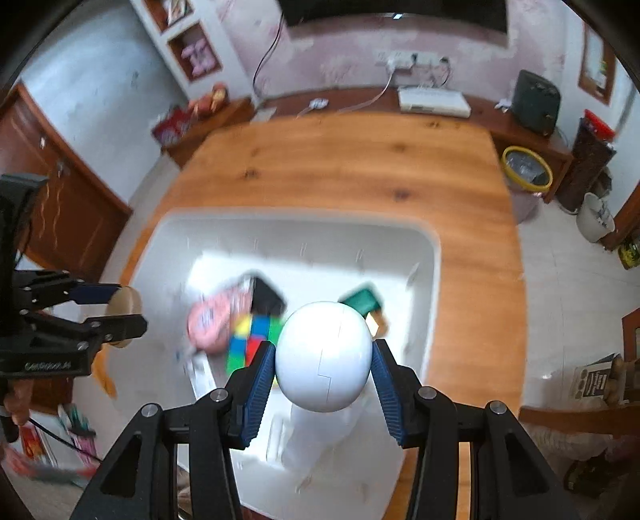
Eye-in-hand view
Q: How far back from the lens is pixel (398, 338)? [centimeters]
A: Around 22.4 cm.
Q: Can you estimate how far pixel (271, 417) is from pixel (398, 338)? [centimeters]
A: Around 14.7 cm.
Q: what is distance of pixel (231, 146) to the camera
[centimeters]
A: Around 45.1 cm.
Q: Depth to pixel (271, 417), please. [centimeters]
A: Around 21.6 cm.
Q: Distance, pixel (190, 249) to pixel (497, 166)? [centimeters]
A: Around 48.2 cm.
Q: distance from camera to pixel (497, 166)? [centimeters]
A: Around 29.0 cm.
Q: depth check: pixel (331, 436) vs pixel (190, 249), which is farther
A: Pixel (190, 249).
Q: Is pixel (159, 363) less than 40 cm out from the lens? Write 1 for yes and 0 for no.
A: 1
